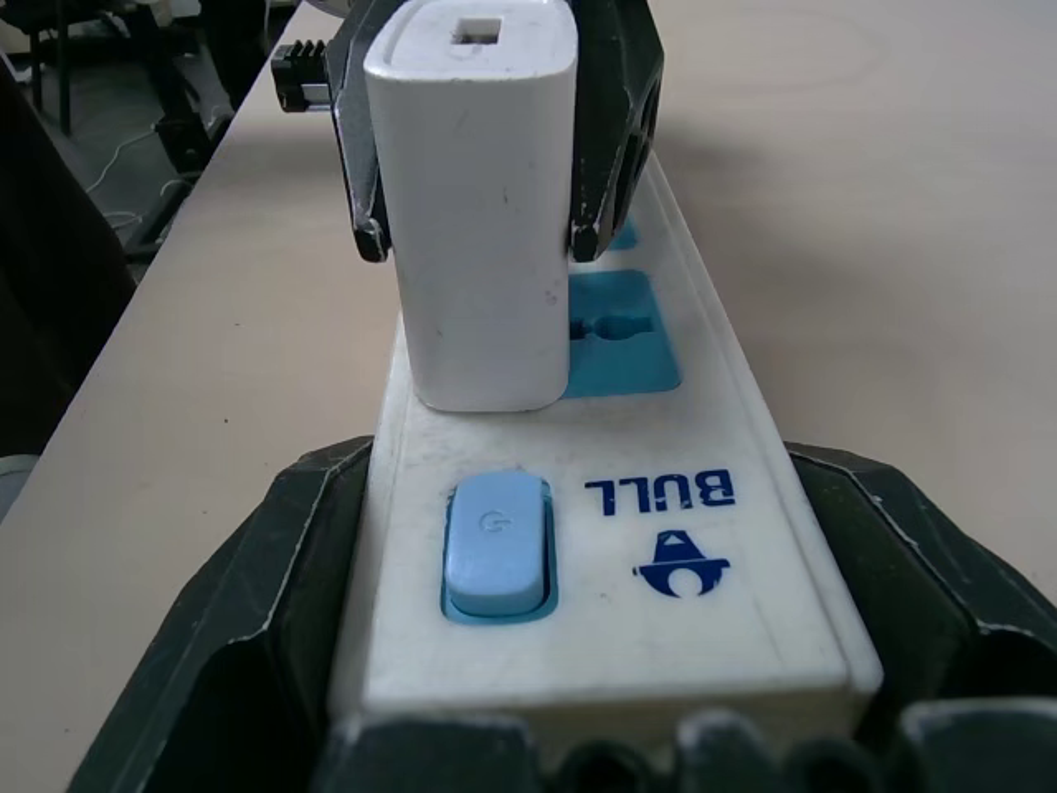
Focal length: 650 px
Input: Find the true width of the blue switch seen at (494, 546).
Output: 1.2 cm
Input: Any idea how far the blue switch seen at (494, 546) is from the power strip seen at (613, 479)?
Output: 1.8 cm
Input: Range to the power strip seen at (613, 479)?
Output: 8.1 cm
